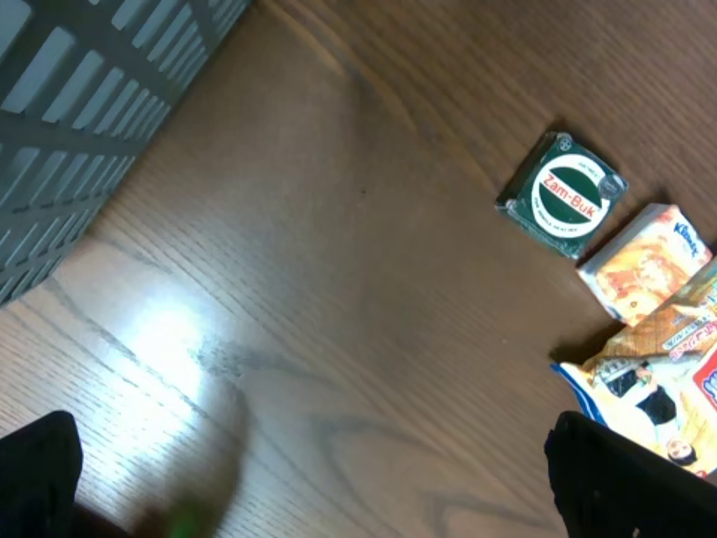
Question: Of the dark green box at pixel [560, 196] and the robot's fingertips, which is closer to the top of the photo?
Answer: the dark green box at pixel [560, 196]

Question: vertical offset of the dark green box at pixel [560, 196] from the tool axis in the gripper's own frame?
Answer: 2.7cm down

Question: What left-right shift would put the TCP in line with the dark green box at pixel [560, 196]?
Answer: 17.0cm to the right

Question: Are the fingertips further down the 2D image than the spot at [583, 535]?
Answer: no

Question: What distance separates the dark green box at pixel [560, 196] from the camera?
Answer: 32.7cm

